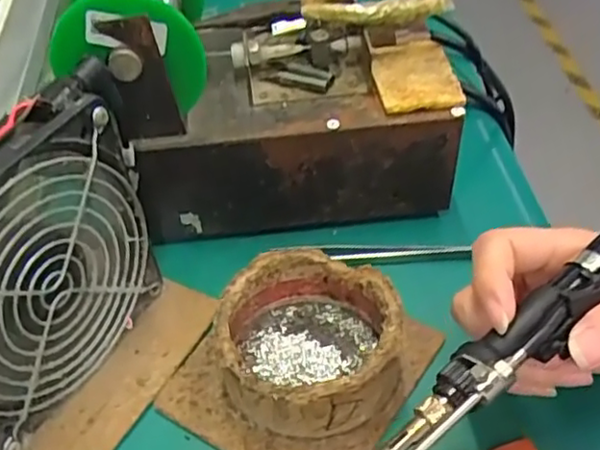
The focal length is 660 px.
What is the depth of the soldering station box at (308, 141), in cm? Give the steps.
Opposite edges: (133, 141), (463, 108)
Physical size ≈ 17.7 cm
Size in pixels = √((463 − 133)² + (141 − 108)²) = 332 px
Distance from the camera = focal length × physical size / size in pixels = 660 × 17.7 / 332 = 35.2 cm
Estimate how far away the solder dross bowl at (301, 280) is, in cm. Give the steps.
Opposite edges: (213, 340), (402, 340)
Physical size ≈ 8.7 cm
Size in pixels = 402 − 213 = 189 px
Distance from the camera = focal length × physical size / size in pixels = 660 × 8.7 / 189 = 30.4 cm
